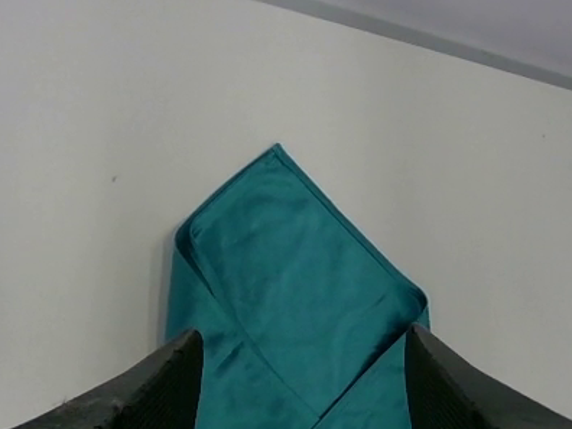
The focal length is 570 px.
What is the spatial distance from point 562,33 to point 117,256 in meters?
0.569

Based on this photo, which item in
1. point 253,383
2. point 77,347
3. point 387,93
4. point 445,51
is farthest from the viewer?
point 445,51

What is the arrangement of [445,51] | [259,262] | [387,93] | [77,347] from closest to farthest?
1. [77,347]
2. [259,262]
3. [387,93]
4. [445,51]

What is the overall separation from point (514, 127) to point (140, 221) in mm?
446

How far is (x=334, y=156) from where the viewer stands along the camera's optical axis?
0.538 m

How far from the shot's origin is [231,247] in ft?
1.520

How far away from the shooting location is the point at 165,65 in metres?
0.499

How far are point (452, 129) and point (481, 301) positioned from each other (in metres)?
0.189

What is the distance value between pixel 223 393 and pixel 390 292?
181mm

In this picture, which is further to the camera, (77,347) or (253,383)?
(253,383)

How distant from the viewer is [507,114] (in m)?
0.659

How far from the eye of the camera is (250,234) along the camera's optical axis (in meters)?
0.474

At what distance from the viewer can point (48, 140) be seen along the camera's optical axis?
17.19 inches

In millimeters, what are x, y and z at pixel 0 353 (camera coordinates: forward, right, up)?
(373, -189, -92)

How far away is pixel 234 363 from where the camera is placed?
0.429 meters

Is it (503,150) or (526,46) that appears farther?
(526,46)

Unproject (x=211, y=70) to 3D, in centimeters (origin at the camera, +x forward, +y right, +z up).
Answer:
(51.7, -6.5, 12.7)

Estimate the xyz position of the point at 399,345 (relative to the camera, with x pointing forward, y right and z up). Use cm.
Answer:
(49.1, 10.0, -11.6)

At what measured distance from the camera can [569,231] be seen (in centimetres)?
63.6

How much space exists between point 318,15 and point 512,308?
0.358 meters

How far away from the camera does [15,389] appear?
1.209ft

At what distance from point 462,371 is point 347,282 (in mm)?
388

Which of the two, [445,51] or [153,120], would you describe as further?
[445,51]
